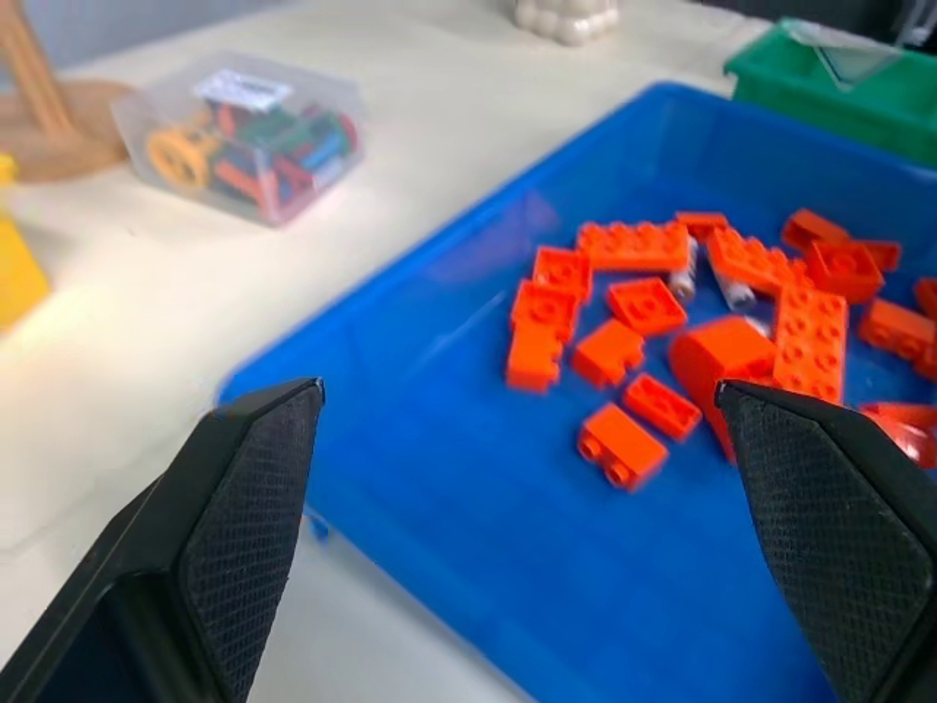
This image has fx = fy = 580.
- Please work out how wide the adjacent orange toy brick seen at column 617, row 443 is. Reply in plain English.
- 22 millimetres, roughly.
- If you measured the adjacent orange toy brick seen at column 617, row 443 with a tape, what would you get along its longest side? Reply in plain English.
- Probably 33 millimetres.
